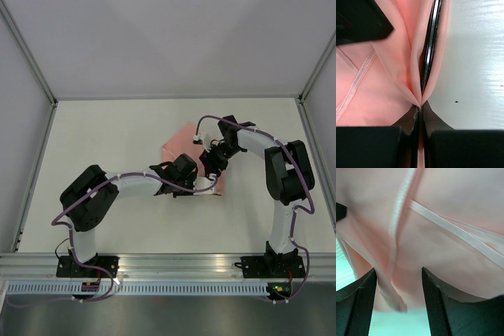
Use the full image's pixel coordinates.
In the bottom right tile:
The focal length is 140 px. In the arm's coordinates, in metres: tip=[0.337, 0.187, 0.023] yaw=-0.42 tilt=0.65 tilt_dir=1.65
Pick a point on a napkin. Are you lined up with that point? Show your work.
Napkin: pixel (446, 252)
Going straight down, the gripper lands at: (402, 267)
Error right in the image: about 0.048 m
Error up in the image: about 0.023 m
Image right, in the arm's axes = (cos(yaw), sin(yaw)) = (cos(-0.42), sin(-0.42)) = (0.913, -0.408)
Image up, in the arm's axes = (-sin(yaw), cos(yaw)) = (0.408, 0.913)
Move = error right * image right + error up * image up = 0.048 * (0.913, -0.408) + 0.023 * (0.408, 0.913) = (0.053, 0.001) m
Target = tip + move = (0.337, 0.187) + (0.053, 0.001) = (0.390, 0.188) m
Length of the move = sqrt(0.053^2 + 0.001^2) = 0.053 m
Lined up (within 0.02 m)? 0.053 >= 0.02, so no
